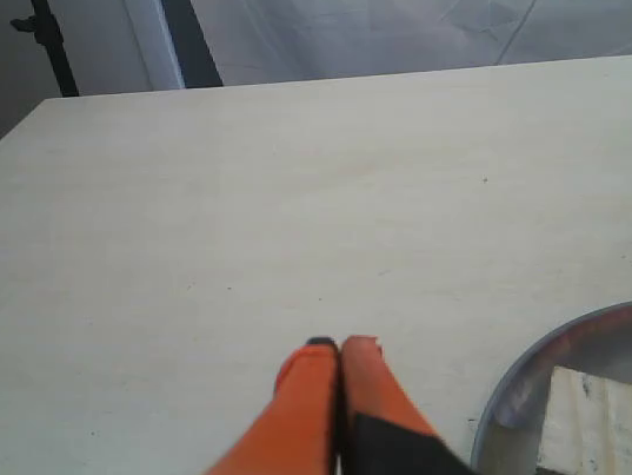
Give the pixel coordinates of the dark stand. (50, 26)
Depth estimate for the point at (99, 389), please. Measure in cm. Looks like 34.8cm.
